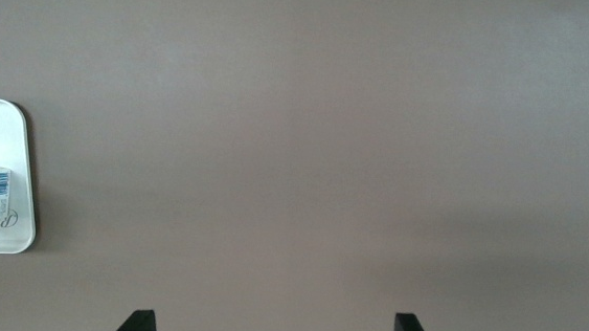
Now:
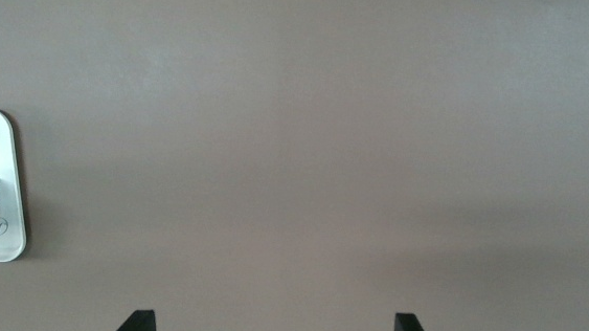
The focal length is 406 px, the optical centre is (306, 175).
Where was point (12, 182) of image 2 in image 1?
[23, 175]
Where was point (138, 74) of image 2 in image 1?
[153, 71]
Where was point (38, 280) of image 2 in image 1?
[45, 273]
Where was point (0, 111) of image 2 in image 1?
[14, 103]
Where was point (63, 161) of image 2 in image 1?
[74, 155]
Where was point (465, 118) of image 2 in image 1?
[475, 123]
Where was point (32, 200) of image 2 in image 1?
[43, 193]
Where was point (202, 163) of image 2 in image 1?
[213, 161]
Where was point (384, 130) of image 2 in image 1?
[395, 133]
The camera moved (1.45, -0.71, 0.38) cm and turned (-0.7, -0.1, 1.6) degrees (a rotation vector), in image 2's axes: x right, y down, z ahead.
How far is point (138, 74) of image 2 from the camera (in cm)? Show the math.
Match in image 1: (153, 71)
Lens distortion: small
Without the rotation = (153, 71) rotated by (0.7, 0.1, -1.6) degrees = (150, 70)
Parallax in x = 150 − 138 = 12 px
Pixels from centre = 150 − 306 = -156 px
Depth = (focal length × move right − pixels from centre × move ahead) ÷ parallax = (406 × 1.45 − (-156) × 0.38) ÷ 12 = (588.7 − (-59.28)) ÷ 12 = 647.98 ÷ 12 = 54.0 cm
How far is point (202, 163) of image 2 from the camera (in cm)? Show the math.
Match in image 1: (213, 161)
Lens distortion: small
Without the rotation = (213, 161) rotated by (0.7, 0.1, -1.6) degrees = (213, 159)
Parallax in x = 213 − 202 = 11 px
Pixels from centre = 213 − 306 = -93 px
Depth = (focal length × move right − pixels from centre × move ahead) ÷ parallax = (406 × 1.45 − (-93) × 0.38) ÷ 11 = (588.7 − (-35.34)) ÷ 11 = 624.04 ÷ 11 = 56.7 cm
